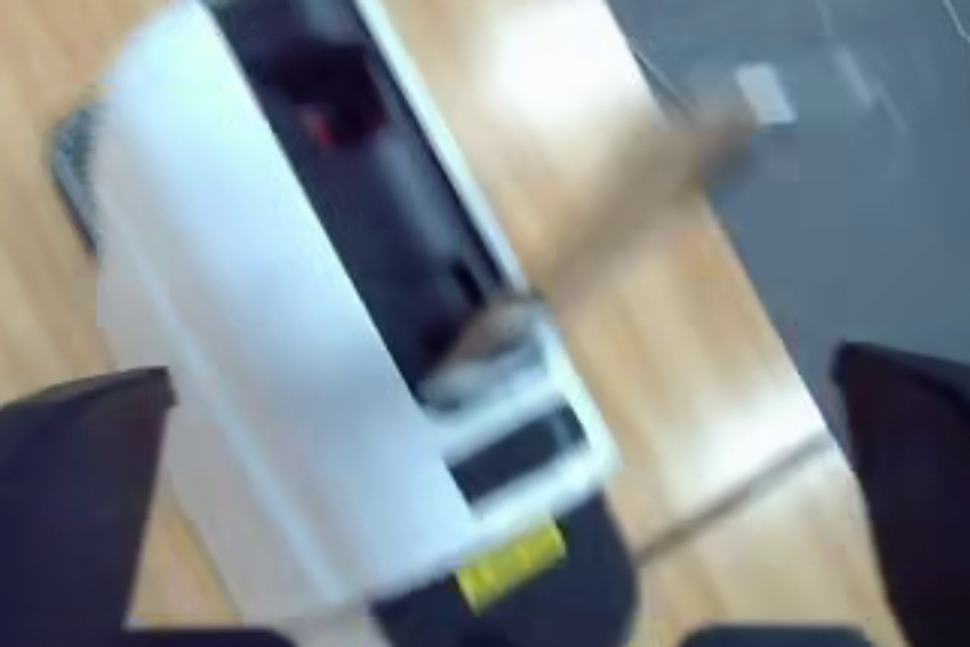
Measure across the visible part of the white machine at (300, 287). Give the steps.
True size ≈ 18.8 cm
Edges: (158, 16), (449, 573)
Size in pixels = √((449 − 158)² + (573 − 16)²) = 628 px
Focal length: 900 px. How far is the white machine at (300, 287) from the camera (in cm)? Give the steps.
Depth = focal length × true size / size in pixels = 900 × 18.8 / 628 = 26.9 cm
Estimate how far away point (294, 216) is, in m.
0.267
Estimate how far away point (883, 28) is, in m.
2.076
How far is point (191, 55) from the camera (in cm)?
26.7
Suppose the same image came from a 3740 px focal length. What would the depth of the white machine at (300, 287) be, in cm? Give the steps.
Depth = focal length × true size / size in pixels = 3740 × 18.8 / 628 = 112.0 cm
